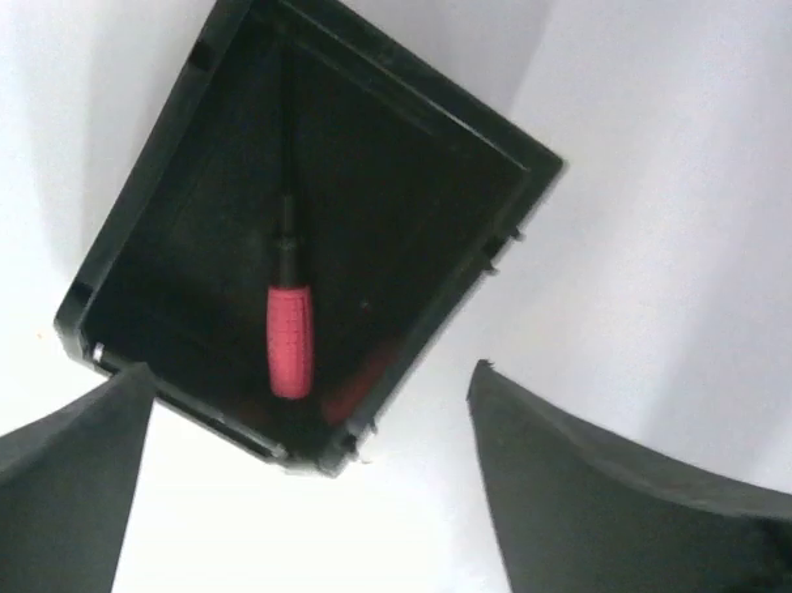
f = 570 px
Relative to the jaws, the side-to-side position of the screwdriver at (288, 340) is 1.1 centimeters to the left.
The screwdriver at (288, 340) lies ahead of the gripper tips, along the gripper axis, by 7.3 centimeters.
Measured left/right from the fingertips, the black bin at (127, 220) sits 6.2 centimeters to the left.
